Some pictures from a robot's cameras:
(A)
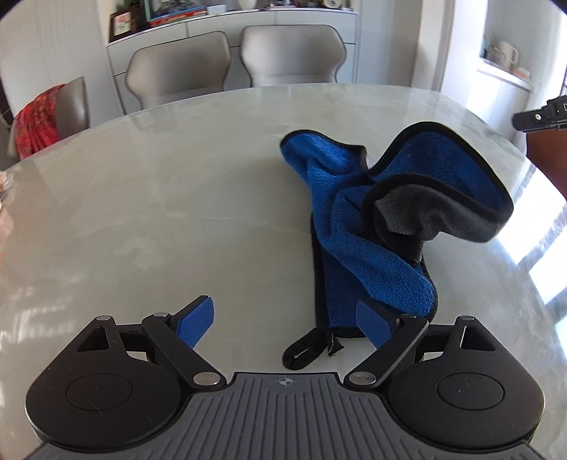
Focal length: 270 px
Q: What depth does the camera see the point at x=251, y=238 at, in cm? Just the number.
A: 25.7
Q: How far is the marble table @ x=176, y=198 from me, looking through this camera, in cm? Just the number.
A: 30.3
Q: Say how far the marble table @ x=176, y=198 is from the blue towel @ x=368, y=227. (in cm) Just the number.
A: 22.6
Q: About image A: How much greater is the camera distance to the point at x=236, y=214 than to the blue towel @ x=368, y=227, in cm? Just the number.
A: 8.1
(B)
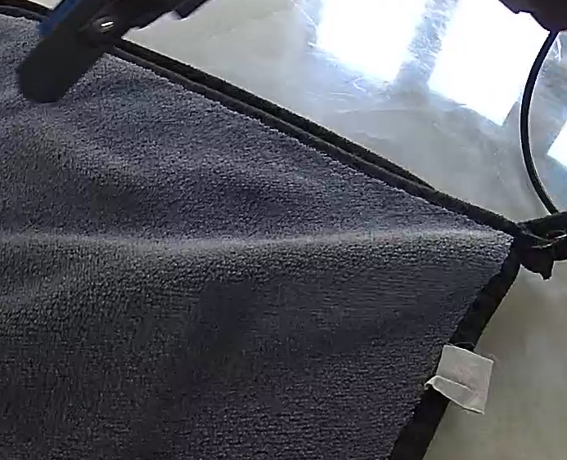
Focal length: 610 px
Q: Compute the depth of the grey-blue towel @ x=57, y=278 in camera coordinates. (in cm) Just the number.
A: 17.7
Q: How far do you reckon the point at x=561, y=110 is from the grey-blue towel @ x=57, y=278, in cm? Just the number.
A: 26.9
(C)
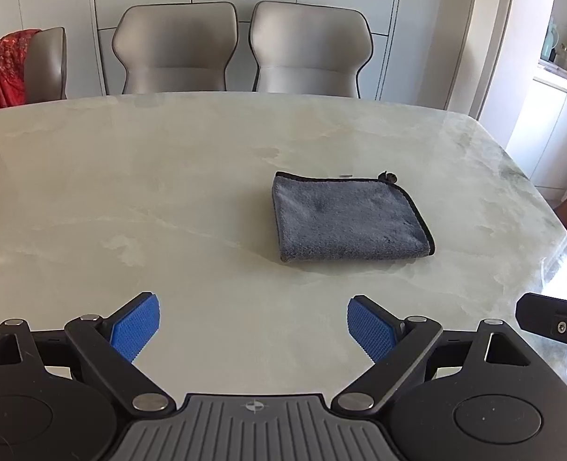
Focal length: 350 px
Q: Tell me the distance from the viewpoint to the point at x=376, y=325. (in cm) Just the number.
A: 11.5
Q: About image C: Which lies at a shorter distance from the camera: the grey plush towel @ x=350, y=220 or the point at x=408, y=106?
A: grey plush towel @ x=350, y=220
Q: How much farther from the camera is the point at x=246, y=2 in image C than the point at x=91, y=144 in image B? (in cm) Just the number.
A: 95.7
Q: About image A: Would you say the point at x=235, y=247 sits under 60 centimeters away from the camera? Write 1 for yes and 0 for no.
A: 1
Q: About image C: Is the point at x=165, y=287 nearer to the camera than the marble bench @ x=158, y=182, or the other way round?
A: point at x=165, y=287
